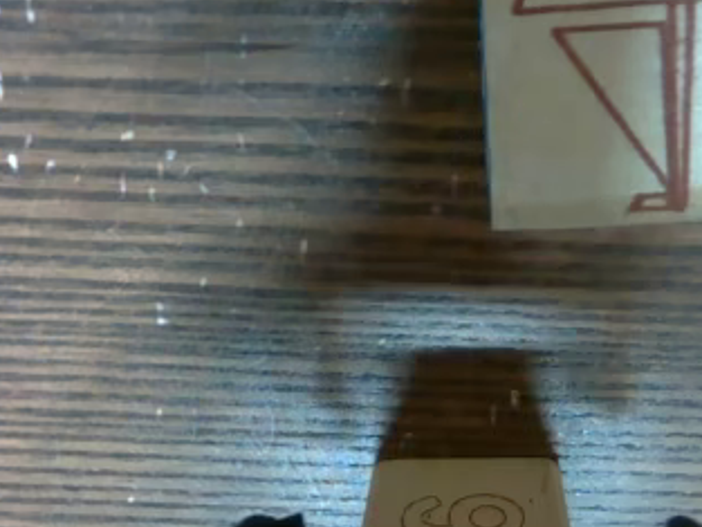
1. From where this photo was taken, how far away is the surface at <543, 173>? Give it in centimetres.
About 6.7 centimetres
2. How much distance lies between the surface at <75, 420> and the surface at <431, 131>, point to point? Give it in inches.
About 2.9 inches
